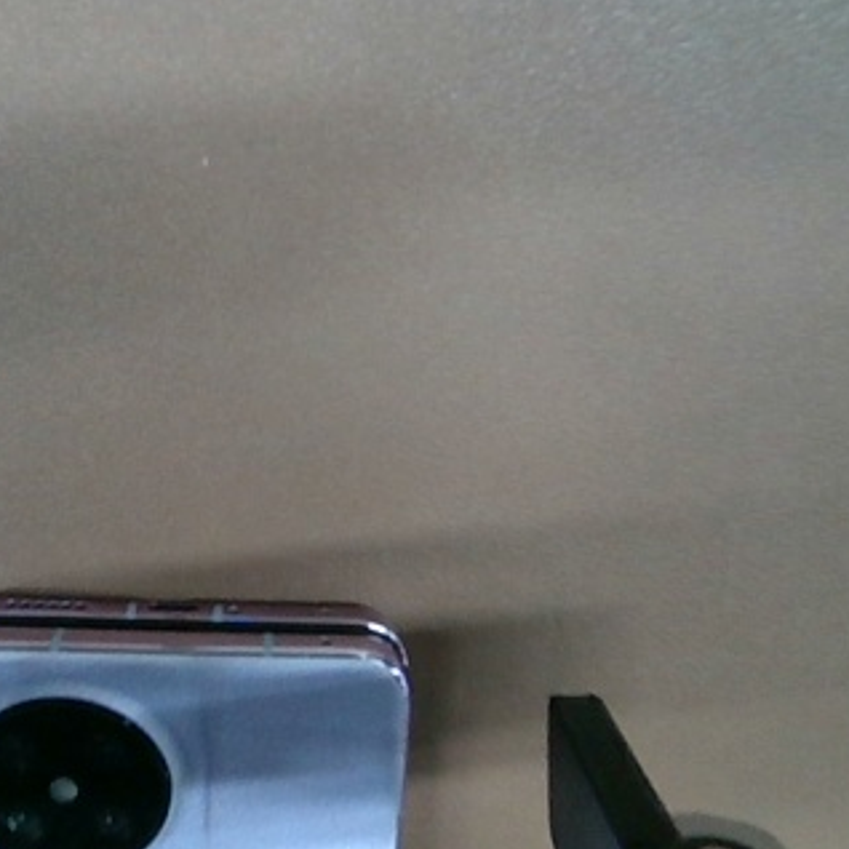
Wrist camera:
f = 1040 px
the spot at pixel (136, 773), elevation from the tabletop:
2.2 cm
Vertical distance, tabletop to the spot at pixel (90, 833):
2.2 cm
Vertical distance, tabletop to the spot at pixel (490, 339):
0.0 cm
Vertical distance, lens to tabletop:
15.0 cm
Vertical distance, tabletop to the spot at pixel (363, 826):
2.0 cm
